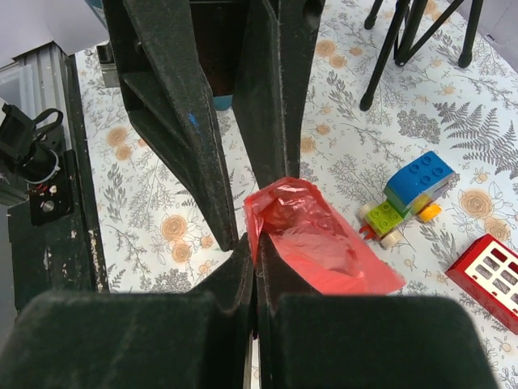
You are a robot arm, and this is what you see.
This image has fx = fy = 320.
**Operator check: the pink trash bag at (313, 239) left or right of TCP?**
right

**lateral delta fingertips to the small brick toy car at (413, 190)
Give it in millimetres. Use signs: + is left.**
-157

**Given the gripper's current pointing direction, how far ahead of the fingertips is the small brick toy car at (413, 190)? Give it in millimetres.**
132

